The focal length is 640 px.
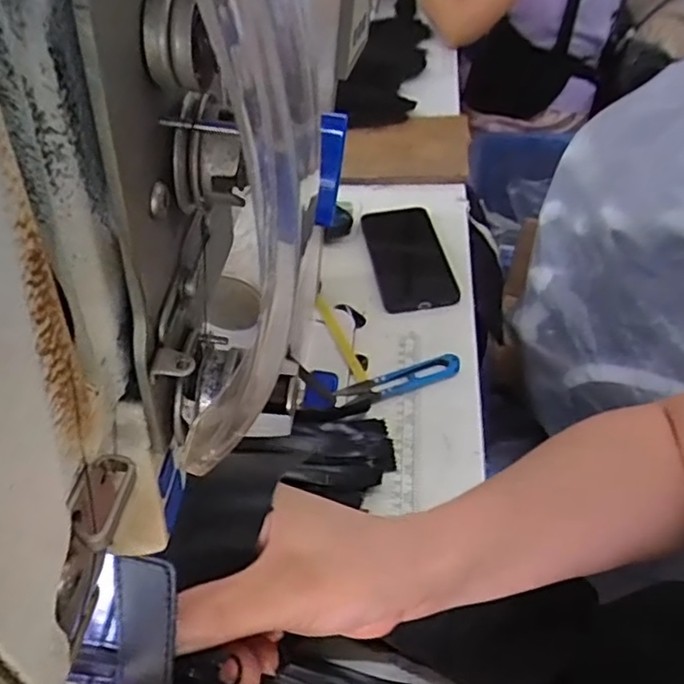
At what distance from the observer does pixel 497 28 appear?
1151mm

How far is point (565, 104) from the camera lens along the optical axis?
48.56 inches

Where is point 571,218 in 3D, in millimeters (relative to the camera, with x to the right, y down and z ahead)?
(245, -132, 677)

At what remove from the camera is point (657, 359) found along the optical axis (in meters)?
0.596

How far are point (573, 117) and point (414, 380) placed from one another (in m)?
0.911

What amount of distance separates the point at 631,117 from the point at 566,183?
9.5cm

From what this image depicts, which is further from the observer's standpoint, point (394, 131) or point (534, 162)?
point (534, 162)

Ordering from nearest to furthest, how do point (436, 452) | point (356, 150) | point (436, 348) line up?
point (436, 452), point (436, 348), point (356, 150)

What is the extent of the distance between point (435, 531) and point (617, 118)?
55.1 centimetres

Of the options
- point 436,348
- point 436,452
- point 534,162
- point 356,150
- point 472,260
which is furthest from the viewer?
point 534,162

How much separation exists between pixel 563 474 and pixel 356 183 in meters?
0.530

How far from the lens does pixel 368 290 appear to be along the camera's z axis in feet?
2.104

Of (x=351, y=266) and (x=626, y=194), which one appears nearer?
(x=626, y=194)

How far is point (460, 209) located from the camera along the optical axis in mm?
741

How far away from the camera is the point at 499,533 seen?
0.304 metres

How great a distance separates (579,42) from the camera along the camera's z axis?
117.0 centimetres

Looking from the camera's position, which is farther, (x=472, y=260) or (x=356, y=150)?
(x=356, y=150)

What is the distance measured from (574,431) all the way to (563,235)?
1.183 feet

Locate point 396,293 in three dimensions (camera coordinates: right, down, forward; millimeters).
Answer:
(54, -48, 630)

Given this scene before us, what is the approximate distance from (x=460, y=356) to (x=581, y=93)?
0.896 metres

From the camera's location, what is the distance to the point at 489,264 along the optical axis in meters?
0.688

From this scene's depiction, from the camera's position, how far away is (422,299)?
24.81 inches

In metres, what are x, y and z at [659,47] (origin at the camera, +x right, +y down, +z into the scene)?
(0.562, -0.521, 1.125)
